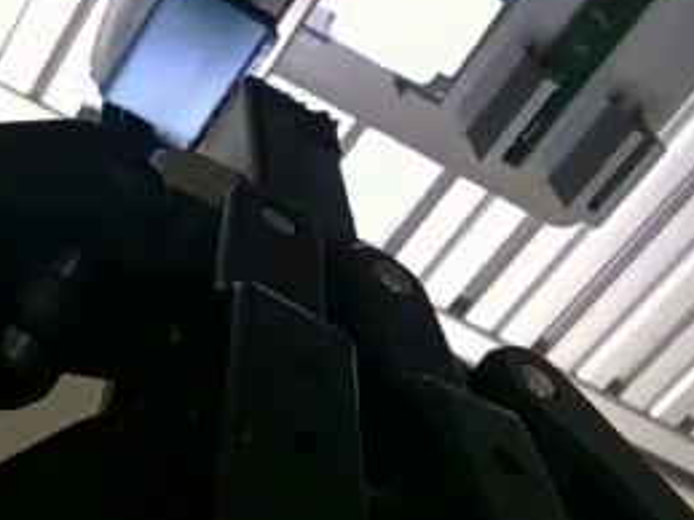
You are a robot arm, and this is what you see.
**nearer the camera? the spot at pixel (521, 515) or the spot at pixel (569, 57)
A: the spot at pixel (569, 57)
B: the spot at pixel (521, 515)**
B

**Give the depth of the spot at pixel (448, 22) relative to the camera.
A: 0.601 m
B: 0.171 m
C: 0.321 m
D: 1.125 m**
C

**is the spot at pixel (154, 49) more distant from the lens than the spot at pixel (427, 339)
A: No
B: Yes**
B

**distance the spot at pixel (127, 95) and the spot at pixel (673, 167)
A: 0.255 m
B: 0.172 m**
A

